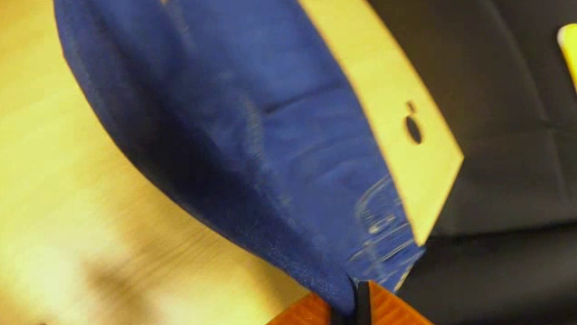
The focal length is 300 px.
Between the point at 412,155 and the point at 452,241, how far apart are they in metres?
0.36

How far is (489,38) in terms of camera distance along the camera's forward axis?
32.1 cm

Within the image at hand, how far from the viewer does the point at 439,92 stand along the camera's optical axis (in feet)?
1.50

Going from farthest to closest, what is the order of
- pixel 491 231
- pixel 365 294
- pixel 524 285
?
pixel 491 231
pixel 524 285
pixel 365 294

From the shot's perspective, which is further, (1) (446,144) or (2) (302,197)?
(1) (446,144)

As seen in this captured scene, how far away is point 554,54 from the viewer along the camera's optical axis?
256 millimetres

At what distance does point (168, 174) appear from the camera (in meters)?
0.20

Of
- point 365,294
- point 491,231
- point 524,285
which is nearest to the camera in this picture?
point 365,294

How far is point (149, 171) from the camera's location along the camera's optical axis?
19.4cm

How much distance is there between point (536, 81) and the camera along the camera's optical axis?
0.31 meters

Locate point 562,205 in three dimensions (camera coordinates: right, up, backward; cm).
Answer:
(53.8, -10.3, -37.8)

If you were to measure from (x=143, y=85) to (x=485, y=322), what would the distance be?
64.5cm

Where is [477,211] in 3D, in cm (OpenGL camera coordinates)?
(41.3, -12.8, -53.3)

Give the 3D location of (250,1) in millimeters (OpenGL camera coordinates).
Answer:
(-53, 206, -282)

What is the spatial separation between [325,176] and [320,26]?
0.24m

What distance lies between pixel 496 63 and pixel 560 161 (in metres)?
0.24

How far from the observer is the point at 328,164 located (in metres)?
0.28

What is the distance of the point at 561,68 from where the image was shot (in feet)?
0.86

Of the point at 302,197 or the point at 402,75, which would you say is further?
the point at 402,75

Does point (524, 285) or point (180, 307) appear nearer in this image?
point (180, 307)

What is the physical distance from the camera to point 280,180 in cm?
24.1

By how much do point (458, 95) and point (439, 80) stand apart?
0.150 feet

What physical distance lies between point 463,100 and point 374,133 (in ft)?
0.78
